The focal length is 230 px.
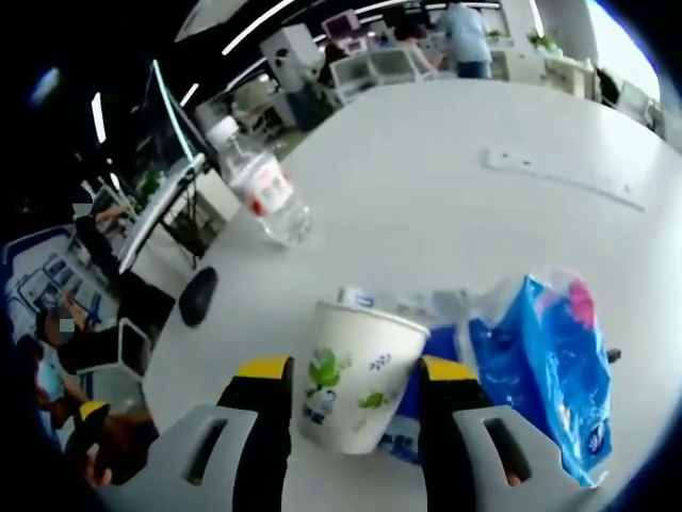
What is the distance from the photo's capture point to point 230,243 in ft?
1.179

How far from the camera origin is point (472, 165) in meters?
0.252

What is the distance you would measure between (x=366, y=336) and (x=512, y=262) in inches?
6.14

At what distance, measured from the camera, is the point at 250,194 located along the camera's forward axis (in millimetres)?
208

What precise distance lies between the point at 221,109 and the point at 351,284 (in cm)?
537.5

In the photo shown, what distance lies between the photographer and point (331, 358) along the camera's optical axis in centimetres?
9.8

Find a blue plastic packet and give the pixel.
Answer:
(545, 364)

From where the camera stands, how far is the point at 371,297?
0.602ft

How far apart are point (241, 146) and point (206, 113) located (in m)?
5.356

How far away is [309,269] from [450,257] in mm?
150

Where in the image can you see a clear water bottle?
[261,187]

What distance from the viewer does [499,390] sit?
9.0cm

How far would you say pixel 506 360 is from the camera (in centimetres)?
9.6

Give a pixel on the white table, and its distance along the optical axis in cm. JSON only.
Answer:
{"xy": [449, 213], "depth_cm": 22.3}

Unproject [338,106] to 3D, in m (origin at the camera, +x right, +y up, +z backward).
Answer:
(-0.155, 1.791, -2.181)

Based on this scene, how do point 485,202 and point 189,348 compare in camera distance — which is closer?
point 485,202

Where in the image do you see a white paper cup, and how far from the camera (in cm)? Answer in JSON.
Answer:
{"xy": [353, 388], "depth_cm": 9.2}

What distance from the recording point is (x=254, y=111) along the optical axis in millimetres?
3154

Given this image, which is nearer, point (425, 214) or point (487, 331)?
point (487, 331)

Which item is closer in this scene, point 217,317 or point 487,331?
point 487,331

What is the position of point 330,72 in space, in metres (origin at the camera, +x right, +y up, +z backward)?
(-0.215, 1.940, -1.719)
